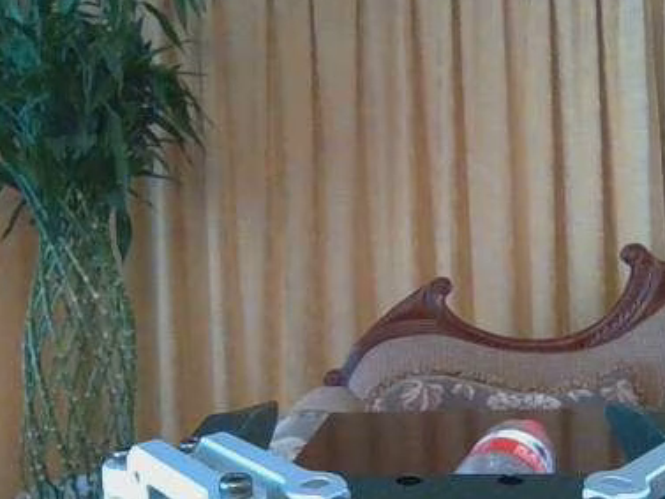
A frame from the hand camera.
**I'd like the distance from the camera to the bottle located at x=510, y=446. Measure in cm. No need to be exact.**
50

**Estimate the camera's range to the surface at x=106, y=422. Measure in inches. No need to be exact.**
84

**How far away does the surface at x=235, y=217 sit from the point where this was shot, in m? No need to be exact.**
2.63

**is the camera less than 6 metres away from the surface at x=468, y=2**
yes

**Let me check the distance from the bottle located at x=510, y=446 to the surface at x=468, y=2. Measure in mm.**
2245

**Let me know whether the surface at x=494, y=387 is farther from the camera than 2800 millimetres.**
no

